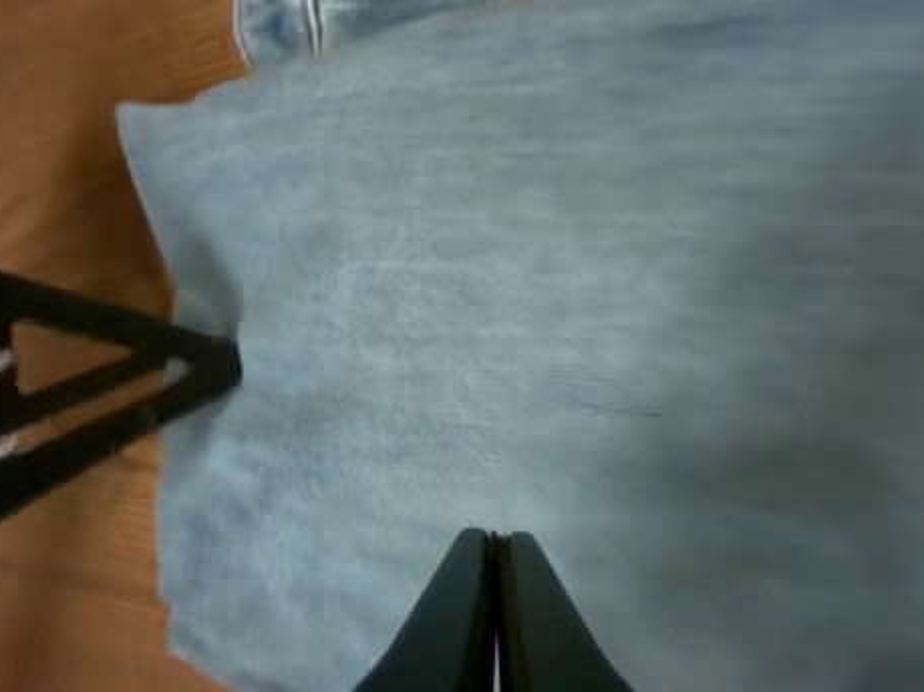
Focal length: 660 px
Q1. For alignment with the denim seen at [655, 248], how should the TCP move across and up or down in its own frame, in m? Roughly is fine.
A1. Right: 0.04 meters, up: 0.03 meters

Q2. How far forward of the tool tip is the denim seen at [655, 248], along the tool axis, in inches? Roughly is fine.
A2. ~3 inches

